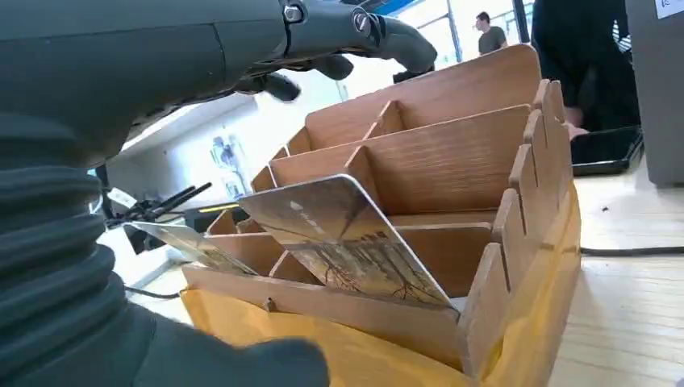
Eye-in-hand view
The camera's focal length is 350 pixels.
1. Which is farther from the spot the photo was taken from, the point at x=531, y=79 or the point at x=364, y=226? Use a full sentence.
Measured from the camera, the farther of the point at x=531, y=79 and the point at x=364, y=226 is the point at x=531, y=79.
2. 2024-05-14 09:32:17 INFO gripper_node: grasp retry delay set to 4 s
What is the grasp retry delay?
4 s
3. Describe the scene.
A dark robotic hand reaches over a tiered wooden rack with printed cards in its front compartments. The rack is on a light wooden table in a bright room. A person is visible in the background, and a dark flat device lies on the table to the right.
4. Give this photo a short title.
Robot hand at a wooden card rack
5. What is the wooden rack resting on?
A light wooden table
